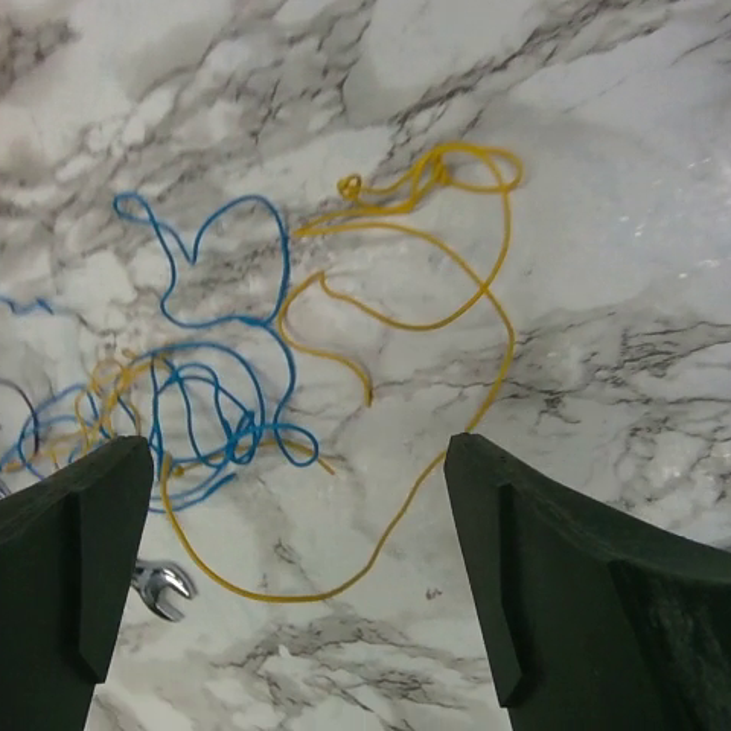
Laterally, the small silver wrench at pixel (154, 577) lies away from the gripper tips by 7.9 cm left.
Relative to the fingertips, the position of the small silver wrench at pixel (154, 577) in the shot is lower.
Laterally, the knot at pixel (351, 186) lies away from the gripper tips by 1.9 cm right.
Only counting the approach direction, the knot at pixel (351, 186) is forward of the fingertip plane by 13.1 cm.
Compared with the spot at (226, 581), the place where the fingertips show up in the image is higher.
